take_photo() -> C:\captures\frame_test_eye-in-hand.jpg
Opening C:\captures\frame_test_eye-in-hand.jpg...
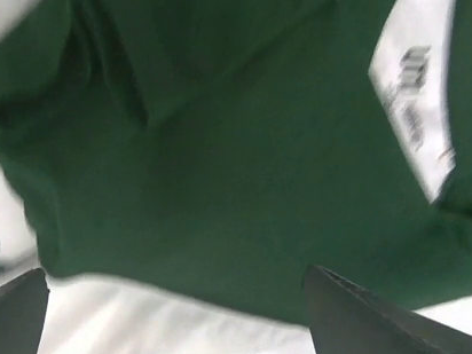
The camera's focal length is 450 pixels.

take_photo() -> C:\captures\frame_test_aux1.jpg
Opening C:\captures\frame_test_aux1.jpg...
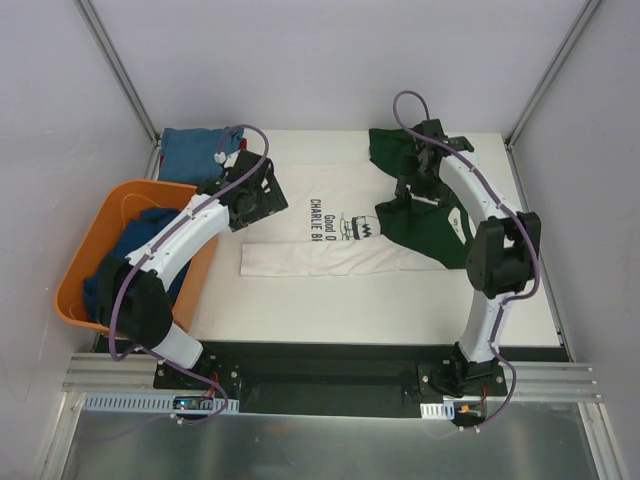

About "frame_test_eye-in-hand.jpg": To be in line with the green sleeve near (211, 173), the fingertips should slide 1.9cm to the right.
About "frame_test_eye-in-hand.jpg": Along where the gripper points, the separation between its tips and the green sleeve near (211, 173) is 9.3cm.
